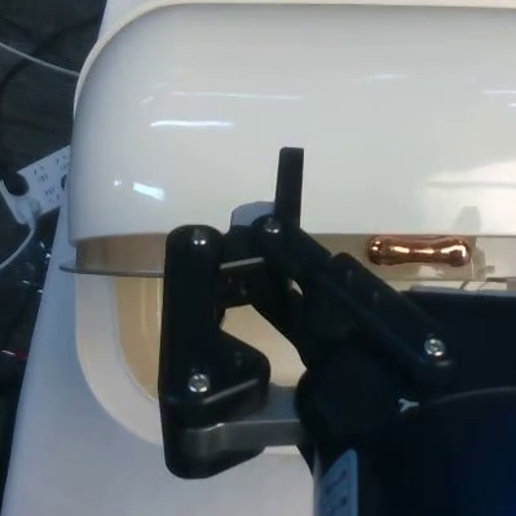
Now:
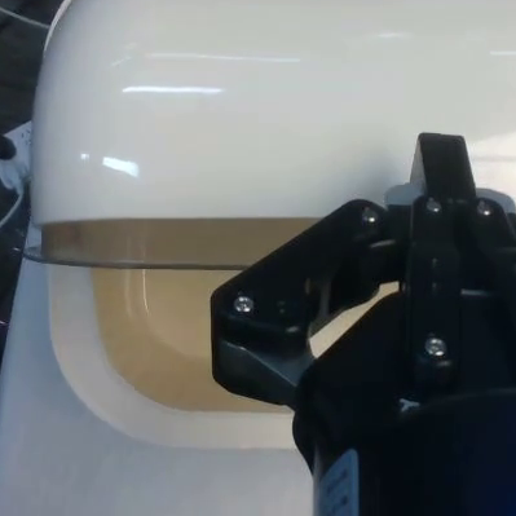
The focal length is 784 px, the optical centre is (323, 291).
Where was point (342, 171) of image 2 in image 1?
[344, 194]
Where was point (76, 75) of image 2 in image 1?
[111, 111]
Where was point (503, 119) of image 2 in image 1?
[485, 149]
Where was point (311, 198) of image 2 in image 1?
[316, 217]
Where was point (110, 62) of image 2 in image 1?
[141, 99]
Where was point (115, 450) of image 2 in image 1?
[128, 463]
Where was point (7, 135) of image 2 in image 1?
[20, 172]
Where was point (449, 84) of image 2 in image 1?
[438, 119]
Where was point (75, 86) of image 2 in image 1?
[110, 119]
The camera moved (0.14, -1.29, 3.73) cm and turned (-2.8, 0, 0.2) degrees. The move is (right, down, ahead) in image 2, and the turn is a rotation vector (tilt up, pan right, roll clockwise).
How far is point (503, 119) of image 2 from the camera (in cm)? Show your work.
Same point in image 1: (485, 149)
Lens distortion: small
With the camera's turn undone = (485, 149) rotated by (2.8, 0, -0.2) degrees = (486, 108)
Parallax in x = 486 - 503 = -17 px
Pixels from centre = 486 - 323 = 163 px
Depth = (focal length × move right - pixels from centre × move ahead) / parallax = (784 × 0.14 - 163 × 3.73) / (-17) = (109.76 - 607.99) / (-17) = -498.23 / (-17) = 29.3 cm
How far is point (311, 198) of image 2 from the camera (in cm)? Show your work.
Same point in image 1: (316, 217)
Lens distortion: small
With the camera's turn undone = (316, 217) rotated by (2.8, 0, -0.2) degrees = (316, 178)
Parallax in y = 178 - 198 = -20 px
Pixels from centre = 178 - 291 = -113 px
Depth = (focal length × move down - pixels from centre × move ahead) / parallax = (784 × (-1.29) - (-113) × 3.73) / (-20) = (-1011.36 - (-421.49)) / (-20) = -589.87 / (-20) = 29.5 cm
